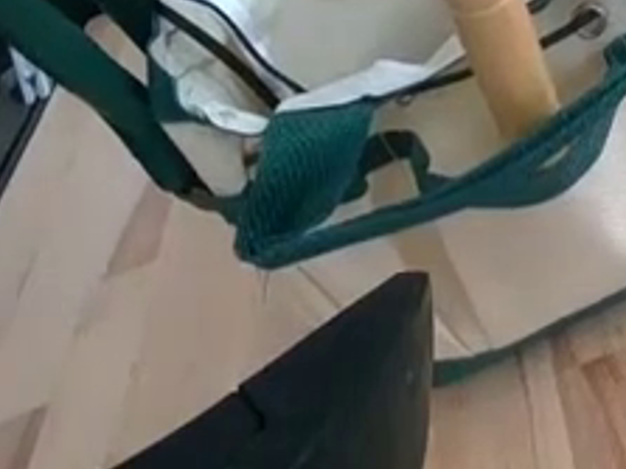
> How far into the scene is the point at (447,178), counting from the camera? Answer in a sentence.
It's 9.3 inches away.
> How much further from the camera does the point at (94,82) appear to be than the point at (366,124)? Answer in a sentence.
The point at (94,82) is farther by 1.5 inches.
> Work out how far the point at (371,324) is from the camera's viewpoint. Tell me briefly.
Roughly 3.5 inches from the viewpoint.
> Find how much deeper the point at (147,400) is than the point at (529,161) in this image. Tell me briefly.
Around 7.8 inches deeper.
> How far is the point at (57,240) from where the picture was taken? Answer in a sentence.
The depth is 21.5 inches.
